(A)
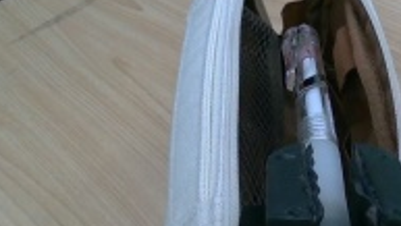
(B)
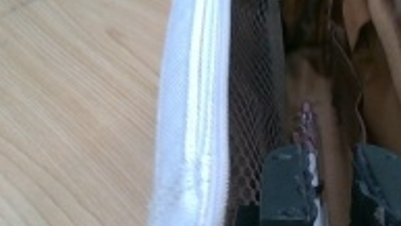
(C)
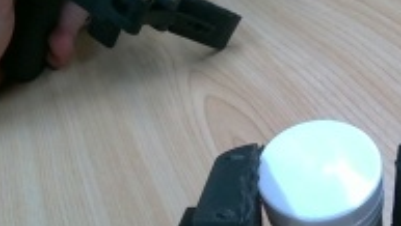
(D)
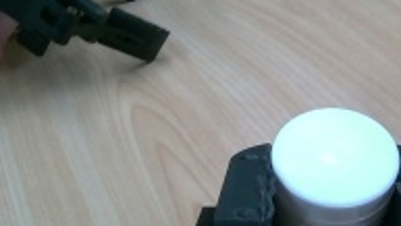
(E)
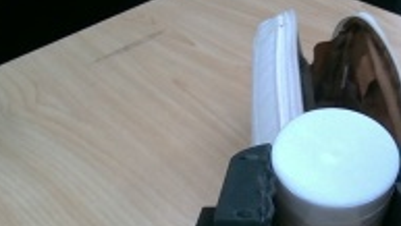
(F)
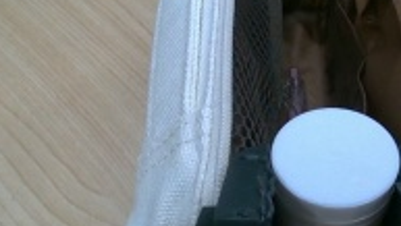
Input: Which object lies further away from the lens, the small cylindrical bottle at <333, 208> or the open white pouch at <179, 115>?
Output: the open white pouch
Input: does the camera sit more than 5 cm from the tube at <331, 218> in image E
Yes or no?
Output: yes
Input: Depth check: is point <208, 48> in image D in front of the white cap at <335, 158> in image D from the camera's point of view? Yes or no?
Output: no
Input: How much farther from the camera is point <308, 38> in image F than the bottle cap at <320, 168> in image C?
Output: 17.7 cm
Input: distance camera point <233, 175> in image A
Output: 11.7 cm
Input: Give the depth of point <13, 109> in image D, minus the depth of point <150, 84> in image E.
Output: -14.9 cm
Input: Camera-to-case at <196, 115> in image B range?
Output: 10.7 cm
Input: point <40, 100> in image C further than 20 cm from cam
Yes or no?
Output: yes
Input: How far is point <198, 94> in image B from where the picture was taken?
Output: 11.3 cm
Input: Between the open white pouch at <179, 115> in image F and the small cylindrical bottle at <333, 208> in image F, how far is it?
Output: 4.0 cm
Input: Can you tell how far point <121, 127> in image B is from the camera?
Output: 28.4 cm
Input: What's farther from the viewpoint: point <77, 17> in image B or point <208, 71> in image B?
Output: point <77, 17> in image B
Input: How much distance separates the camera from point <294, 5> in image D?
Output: 33.7 cm
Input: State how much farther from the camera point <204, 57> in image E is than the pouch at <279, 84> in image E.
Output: 23.6 cm
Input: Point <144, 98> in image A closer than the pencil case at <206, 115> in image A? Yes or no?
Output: no
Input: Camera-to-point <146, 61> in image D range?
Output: 31.3 cm
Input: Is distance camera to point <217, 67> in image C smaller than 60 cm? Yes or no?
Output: yes
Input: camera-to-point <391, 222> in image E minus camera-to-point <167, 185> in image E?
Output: -26.6 cm
